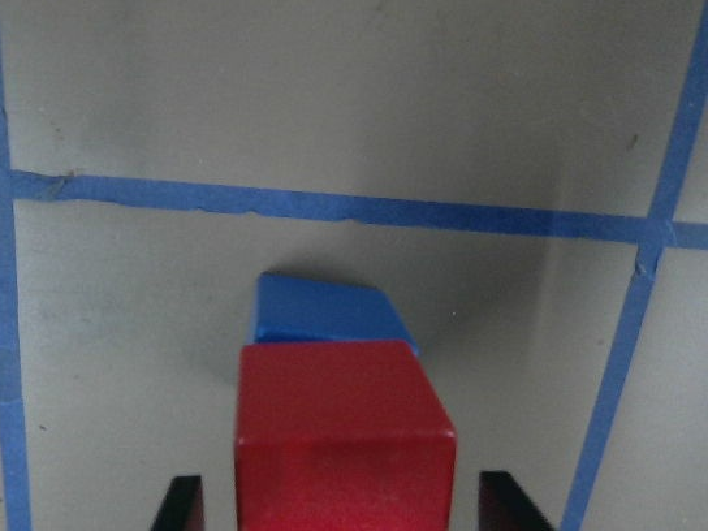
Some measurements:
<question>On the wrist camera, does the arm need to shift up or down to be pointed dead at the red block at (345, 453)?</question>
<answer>Go up.</answer>
